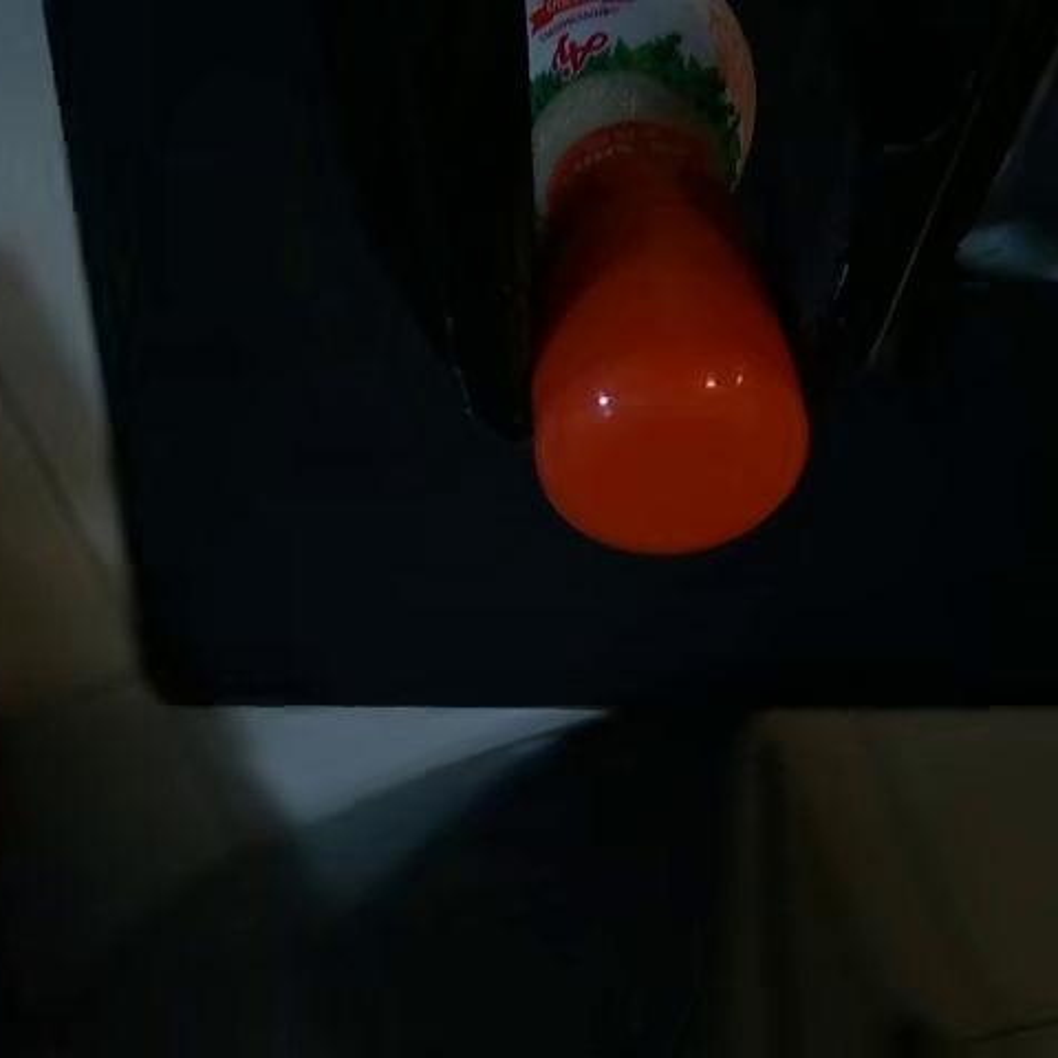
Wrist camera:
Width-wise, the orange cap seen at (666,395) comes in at 2.2 cm.
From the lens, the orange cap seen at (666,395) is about 7.2 cm away.
